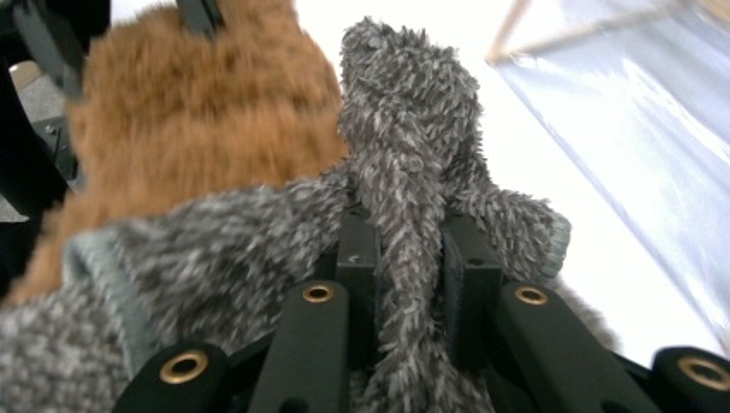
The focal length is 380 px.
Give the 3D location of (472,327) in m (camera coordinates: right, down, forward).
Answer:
(0.022, 0.024, 0.075)

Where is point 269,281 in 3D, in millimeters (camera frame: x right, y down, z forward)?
(-22, 17, 87)

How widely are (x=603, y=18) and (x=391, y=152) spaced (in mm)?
353

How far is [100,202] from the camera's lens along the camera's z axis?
5.13 inches

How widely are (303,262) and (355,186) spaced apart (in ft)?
0.083

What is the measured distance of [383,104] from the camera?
9.9 centimetres

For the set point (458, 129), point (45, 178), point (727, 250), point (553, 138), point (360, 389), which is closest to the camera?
point (360, 389)

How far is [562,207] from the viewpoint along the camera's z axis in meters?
0.227

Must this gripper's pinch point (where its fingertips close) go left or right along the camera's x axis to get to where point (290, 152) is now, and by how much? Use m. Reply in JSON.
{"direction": "left", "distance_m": 0.037}

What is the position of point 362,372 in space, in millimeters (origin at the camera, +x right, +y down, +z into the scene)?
(0, 33, 75)

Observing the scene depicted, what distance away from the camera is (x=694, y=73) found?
287mm

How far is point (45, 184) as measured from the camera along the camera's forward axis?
44.7 centimetres

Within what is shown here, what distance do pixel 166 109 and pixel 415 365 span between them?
13.4 centimetres

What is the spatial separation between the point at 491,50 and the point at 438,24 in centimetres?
6.8

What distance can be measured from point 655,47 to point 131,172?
38.6 cm

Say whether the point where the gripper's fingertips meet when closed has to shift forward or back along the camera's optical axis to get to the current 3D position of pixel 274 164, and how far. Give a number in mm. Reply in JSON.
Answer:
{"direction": "forward", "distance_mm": 25}

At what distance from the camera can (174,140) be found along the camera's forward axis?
0.141 m

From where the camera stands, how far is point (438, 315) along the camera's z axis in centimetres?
8.3

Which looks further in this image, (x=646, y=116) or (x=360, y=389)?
(x=646, y=116)

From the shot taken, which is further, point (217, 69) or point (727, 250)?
point (727, 250)

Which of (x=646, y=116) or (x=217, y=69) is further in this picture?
(x=646, y=116)

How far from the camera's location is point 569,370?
0.165 ft

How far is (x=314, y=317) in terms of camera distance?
0.062 meters

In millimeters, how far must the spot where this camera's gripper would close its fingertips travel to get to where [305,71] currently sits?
92

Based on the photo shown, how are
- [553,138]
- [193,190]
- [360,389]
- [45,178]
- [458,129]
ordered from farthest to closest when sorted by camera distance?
[45,178] → [553,138] → [193,190] → [458,129] → [360,389]

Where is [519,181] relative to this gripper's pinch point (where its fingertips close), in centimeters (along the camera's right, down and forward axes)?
(9.0, -2.3, 12.7)
